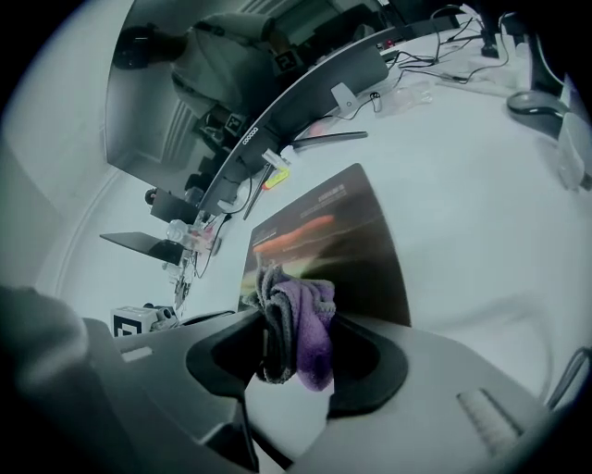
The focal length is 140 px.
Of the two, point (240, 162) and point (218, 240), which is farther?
point (218, 240)

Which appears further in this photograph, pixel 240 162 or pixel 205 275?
pixel 205 275

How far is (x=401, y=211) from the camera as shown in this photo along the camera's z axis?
0.10 metres

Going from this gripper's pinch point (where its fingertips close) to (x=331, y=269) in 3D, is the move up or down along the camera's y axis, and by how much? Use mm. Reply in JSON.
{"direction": "up", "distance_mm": 24}

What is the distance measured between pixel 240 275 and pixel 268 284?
0.20m

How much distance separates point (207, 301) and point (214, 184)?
1.121 feet

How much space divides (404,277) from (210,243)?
0.52 metres

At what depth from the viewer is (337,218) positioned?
0.15m

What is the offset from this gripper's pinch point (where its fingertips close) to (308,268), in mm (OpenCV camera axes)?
(20, -21, 42)

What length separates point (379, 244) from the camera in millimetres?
106

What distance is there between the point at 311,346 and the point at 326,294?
39mm

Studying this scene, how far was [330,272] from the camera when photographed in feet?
0.42

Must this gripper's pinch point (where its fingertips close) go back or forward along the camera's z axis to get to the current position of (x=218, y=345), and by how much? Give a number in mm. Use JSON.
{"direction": "back", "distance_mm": 55}

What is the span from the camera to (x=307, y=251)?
160mm

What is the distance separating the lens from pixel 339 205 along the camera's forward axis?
0.15 m

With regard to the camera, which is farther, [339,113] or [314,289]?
[339,113]

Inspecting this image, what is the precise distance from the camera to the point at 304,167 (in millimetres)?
252

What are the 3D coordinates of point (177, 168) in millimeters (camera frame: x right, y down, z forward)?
(-305, -179, 269)

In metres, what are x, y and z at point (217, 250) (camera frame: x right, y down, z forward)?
(-0.277, 0.039, 0.452)

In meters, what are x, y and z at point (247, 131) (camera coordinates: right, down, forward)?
(-0.093, -0.202, 0.217)

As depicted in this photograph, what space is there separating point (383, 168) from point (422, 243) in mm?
93

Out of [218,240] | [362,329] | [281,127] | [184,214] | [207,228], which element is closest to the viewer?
[362,329]

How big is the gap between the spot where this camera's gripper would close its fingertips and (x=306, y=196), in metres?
0.15

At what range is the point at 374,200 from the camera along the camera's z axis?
125 millimetres

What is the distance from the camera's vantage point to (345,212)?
5.66 inches

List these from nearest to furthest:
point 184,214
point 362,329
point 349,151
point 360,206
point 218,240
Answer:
point 362,329 → point 360,206 → point 349,151 → point 218,240 → point 184,214

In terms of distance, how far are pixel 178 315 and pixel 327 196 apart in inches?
49.89
